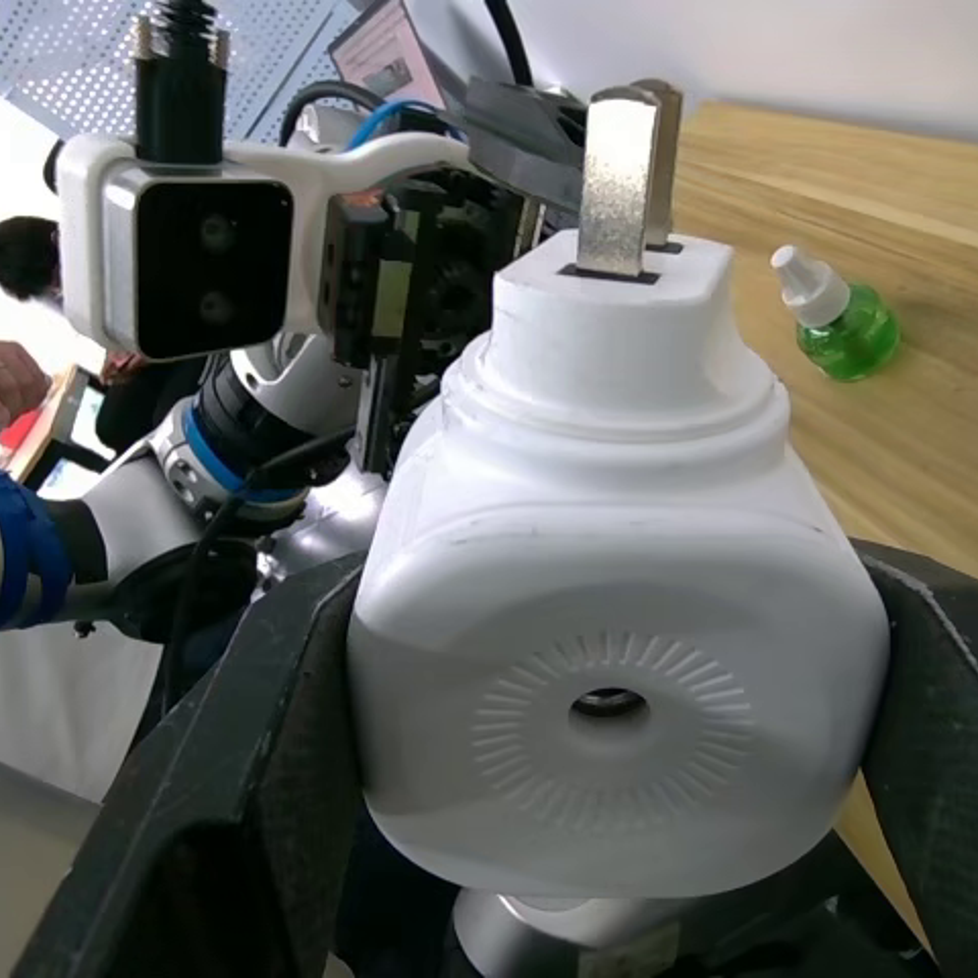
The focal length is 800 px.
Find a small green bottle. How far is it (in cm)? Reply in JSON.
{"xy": [846, 335], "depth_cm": 38.8}
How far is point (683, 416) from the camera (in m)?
0.075
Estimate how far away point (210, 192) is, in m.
0.167
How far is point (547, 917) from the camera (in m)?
0.348
